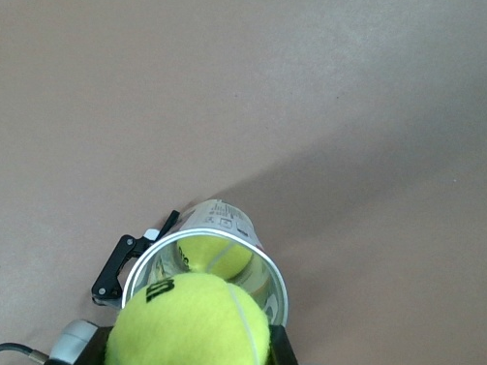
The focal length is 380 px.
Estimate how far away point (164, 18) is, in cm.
35.4
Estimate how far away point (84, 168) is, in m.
0.37
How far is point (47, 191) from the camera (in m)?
0.37
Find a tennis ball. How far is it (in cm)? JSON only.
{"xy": [187, 351], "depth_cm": 11.7}
